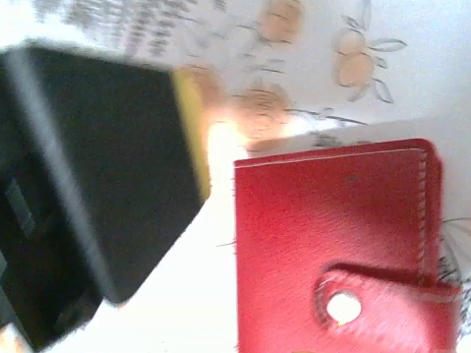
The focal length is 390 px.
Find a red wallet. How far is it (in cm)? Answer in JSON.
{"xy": [335, 220], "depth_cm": 12.8}
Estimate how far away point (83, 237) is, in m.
0.085
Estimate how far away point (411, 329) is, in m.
0.115
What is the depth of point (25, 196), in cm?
7.6
